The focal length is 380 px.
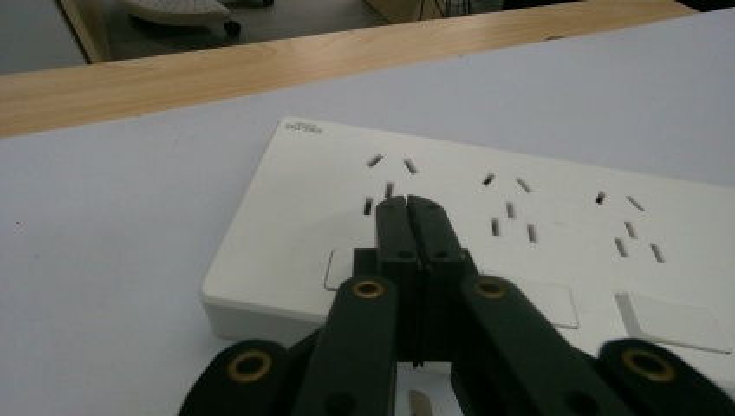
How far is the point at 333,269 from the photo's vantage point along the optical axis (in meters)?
0.109

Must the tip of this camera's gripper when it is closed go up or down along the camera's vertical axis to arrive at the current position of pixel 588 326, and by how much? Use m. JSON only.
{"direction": "down", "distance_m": 0.027}

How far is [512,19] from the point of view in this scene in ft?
1.192

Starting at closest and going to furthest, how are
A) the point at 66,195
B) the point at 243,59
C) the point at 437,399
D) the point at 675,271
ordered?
the point at 437,399 → the point at 675,271 → the point at 66,195 → the point at 243,59

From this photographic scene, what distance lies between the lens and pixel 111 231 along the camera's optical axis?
141 millimetres

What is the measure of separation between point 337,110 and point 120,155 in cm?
10.6

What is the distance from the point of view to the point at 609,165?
7.74 inches

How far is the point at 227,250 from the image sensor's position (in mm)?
112

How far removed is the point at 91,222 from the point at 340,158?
0.098m

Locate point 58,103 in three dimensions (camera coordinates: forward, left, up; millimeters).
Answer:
(217, 180, 61)

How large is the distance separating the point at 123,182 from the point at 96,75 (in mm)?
132

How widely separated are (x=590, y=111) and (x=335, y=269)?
204 millimetres

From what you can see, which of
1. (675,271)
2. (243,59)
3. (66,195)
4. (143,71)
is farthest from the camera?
(243,59)

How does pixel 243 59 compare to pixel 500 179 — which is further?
pixel 243 59

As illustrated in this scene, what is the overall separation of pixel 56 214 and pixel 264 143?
8.6 cm

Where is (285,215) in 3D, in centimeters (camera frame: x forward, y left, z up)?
(12.3, 2.7, -0.2)

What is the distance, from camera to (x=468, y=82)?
23.7cm

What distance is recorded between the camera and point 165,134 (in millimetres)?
179

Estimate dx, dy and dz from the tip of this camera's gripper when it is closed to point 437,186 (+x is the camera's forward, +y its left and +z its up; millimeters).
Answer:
(25, -16, 16)

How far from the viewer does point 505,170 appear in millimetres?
148

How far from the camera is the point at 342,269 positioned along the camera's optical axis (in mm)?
108

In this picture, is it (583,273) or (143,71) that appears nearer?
(583,273)

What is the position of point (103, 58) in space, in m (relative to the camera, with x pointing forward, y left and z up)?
(1.153, 0.819, 0.465)

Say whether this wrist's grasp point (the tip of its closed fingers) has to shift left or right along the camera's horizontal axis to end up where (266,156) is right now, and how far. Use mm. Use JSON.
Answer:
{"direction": "left", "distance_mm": 48}

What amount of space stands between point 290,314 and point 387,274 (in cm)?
3.8

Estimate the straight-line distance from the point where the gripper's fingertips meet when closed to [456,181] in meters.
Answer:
0.040

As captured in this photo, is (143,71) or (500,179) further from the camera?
(143,71)
